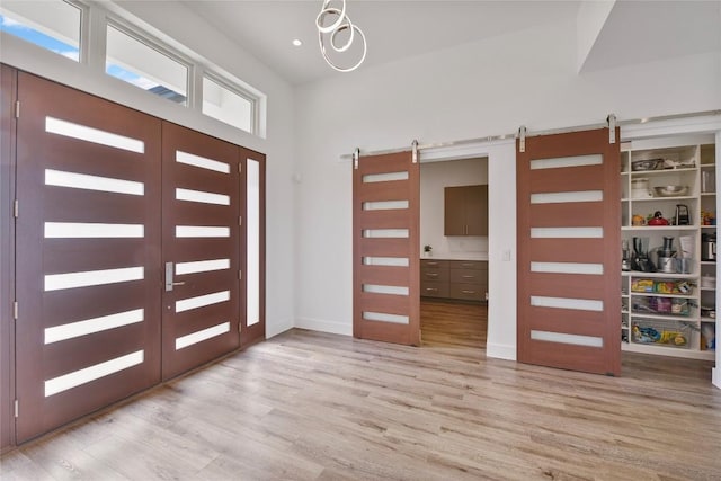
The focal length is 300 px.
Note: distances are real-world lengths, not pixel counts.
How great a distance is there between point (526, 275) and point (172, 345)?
3.76 metres

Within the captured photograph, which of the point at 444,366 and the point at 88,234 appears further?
the point at 444,366

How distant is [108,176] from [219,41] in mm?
2041

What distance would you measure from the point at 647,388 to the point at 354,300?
3.14 m

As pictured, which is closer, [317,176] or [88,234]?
[88,234]

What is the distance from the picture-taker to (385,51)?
3771mm

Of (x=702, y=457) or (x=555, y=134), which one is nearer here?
(x=702, y=457)

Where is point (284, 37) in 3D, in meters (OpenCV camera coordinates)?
(-0.89, -2.37, 3.49)

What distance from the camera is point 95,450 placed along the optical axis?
76.8 inches

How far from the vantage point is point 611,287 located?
3.01 m

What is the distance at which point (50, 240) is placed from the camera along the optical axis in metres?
2.11

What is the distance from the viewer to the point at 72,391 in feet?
7.30

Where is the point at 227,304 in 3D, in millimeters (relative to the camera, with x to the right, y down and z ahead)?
(-1581, 760, 3539)

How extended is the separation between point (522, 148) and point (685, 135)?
1.43 meters

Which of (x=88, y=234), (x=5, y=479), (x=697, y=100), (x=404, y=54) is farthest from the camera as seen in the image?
(x=404, y=54)

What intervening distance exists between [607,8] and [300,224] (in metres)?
3.98

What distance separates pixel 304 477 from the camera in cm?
172

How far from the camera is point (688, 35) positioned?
2.50 meters

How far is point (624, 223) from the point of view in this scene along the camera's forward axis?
3881mm

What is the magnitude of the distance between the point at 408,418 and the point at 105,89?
3.55 m

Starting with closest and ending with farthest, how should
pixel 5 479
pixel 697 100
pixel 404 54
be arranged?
pixel 5 479 < pixel 697 100 < pixel 404 54

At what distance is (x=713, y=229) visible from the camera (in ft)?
11.4

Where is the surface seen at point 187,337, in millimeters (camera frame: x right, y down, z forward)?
(-1789, 1002, 3092)
